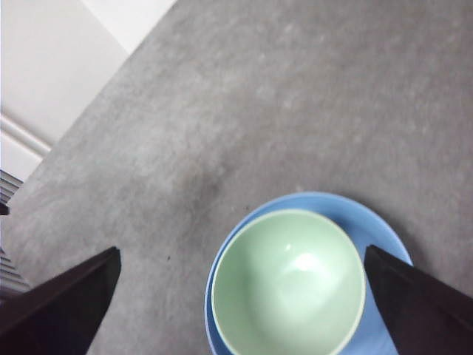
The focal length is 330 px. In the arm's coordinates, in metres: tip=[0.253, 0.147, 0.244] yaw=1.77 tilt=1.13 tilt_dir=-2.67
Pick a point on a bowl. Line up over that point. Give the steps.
Bowl: pixel (290, 286)
Where the gripper would land: below the image
Offset right in the image ~ -0.063 m
Offset up in the image ~ 0.073 m
Image right, in the arm's axes = (cos(yaw), sin(yaw)) = (cos(1.77), sin(1.77)) = (-0.198, 0.980)
Image up, in the arm's axes = (-sin(yaw), cos(yaw)) = (-0.980, -0.198)
Move = offset right * image right + offset up * image up = -0.063 * (-0.198, 0.980) + 0.073 * (-0.980, -0.198) = (-0.059, -0.076) m
Goal = tip + move = (0.253, 0.147) + (-0.059, -0.076) = (0.194, 0.071) m
Length of the move = sqrt((-0.059)**2 + (-0.076)**2) = 0.096 m
Already lined up (within 0.02 m)? 0.096 >= 0.02, so no
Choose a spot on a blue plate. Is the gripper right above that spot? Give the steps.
Blue plate: pixel (365, 227)
Where the gripper would land: below the image
Offset right in the image ~ 0.023 m
Offset up in the image ~ 0.113 m
Image right, in the arm's axes = (cos(yaw), sin(yaw)) = (cos(1.77), sin(1.77)) = (-0.198, 0.980)
Image up, in the arm's axes = (-sin(yaw), cos(yaw)) = (-0.980, -0.198)
Move = offset right * image right + offset up * image up = 0.023 * (-0.198, 0.980) + 0.113 * (-0.980, -0.198) = (-0.115, 0.000) m
Goal = tip + move = (0.253, 0.147) + (-0.115, 0.000) = (0.138, 0.147) m
Length of the move = sqrt((-0.115)**2 + 0.000**2) = 0.115 m
Lined up (within 0.02 m)? 0.115 >= 0.02, so no
